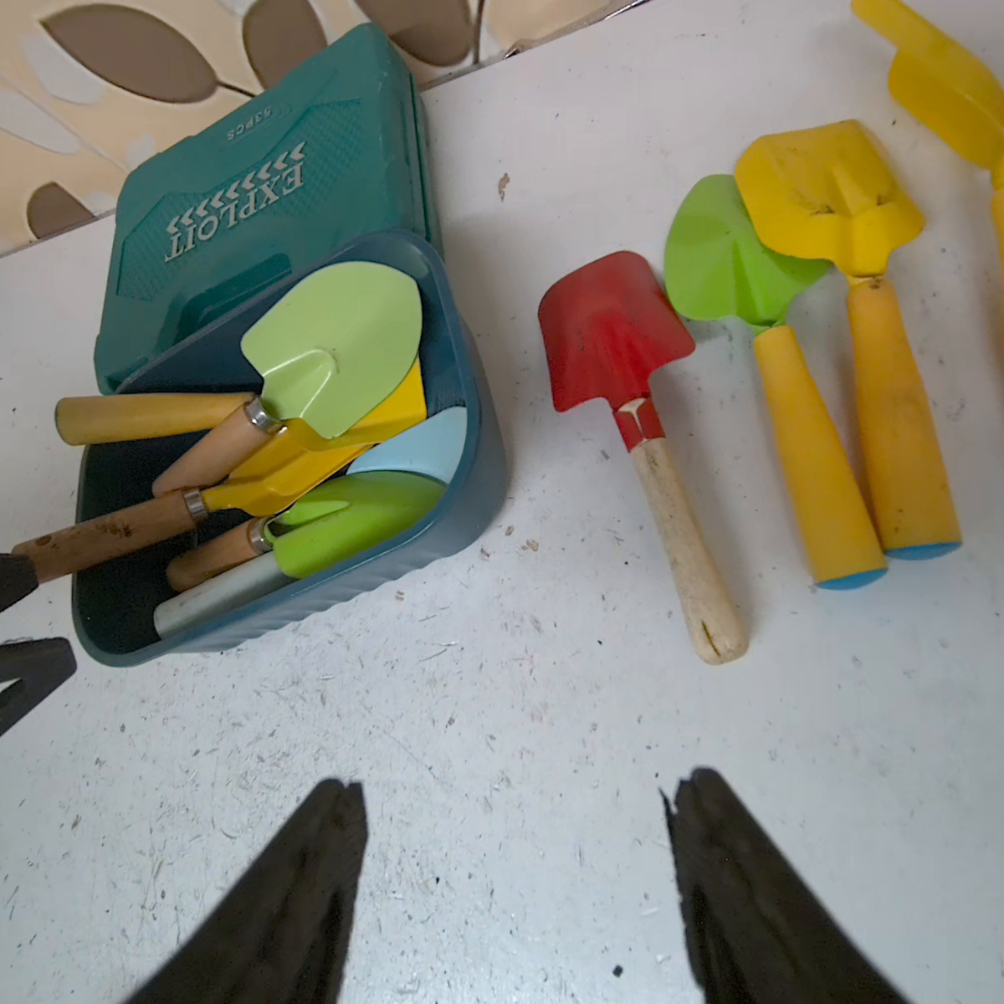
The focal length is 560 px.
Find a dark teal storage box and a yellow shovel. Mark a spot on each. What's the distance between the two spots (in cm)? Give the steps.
Dark teal storage box: at (120, 591), depth ≈ 31.3 cm
Yellow shovel: at (829, 207), depth ≈ 24.3 cm
Offset in the image plane ≈ 39.2 cm
Depth offset = 31.3 - 24.3 = 7.0 cm
Total distance = sqrt(offset in the image plane^2 + depth offset^2) = sqrt(39.2^2 + 7.0^2) = 39.8 cm
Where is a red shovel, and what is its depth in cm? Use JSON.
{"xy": [612, 325], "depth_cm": 27.2}
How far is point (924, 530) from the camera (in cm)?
20.3
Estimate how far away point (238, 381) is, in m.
0.333
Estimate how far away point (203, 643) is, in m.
0.286
